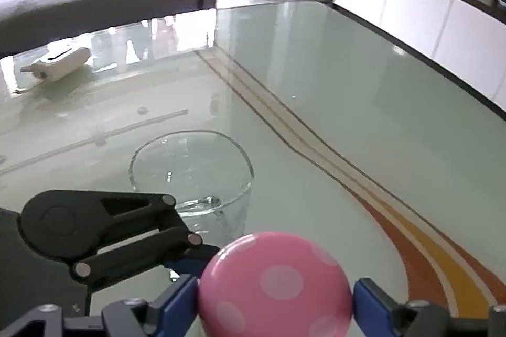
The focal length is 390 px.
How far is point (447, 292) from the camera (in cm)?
33.7
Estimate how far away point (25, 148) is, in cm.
39.8
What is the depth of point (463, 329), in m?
0.084
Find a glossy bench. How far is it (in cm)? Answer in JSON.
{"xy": [377, 120], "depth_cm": 52.0}
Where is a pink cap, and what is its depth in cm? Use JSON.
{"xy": [275, 302], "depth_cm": 13.0}
